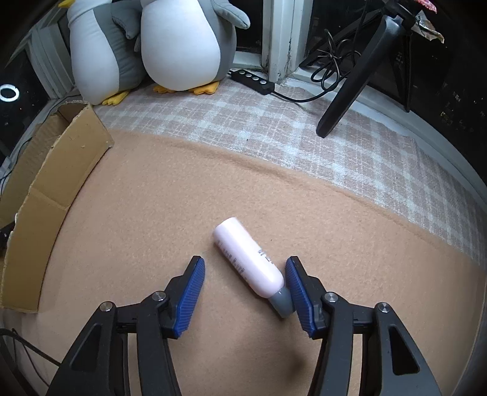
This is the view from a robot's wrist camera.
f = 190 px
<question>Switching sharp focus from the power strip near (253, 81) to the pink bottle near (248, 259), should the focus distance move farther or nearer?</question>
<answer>Nearer</answer>
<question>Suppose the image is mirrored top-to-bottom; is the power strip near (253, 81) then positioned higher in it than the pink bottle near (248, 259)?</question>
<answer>No</answer>
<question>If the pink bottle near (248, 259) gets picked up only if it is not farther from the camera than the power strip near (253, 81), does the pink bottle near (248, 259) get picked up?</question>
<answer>Yes</answer>
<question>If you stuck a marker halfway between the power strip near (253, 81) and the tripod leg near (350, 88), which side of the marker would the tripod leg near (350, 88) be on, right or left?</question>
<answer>Right</answer>
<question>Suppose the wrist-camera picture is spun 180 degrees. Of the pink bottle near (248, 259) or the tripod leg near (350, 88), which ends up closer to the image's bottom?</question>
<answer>The tripod leg</answer>
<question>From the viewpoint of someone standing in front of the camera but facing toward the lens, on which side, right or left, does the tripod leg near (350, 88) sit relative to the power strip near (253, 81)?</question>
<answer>Left</answer>
